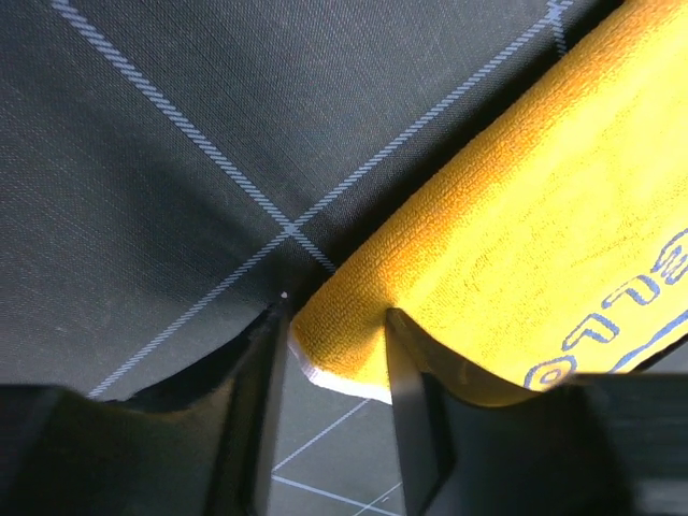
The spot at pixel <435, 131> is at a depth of 13.6 cm.
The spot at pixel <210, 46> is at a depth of 10.0 cm.
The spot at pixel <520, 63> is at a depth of 13.3 cm.
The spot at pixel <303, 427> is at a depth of 20.8 cm.
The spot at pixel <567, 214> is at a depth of 16.8 cm.
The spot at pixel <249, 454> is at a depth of 8.4 cm.
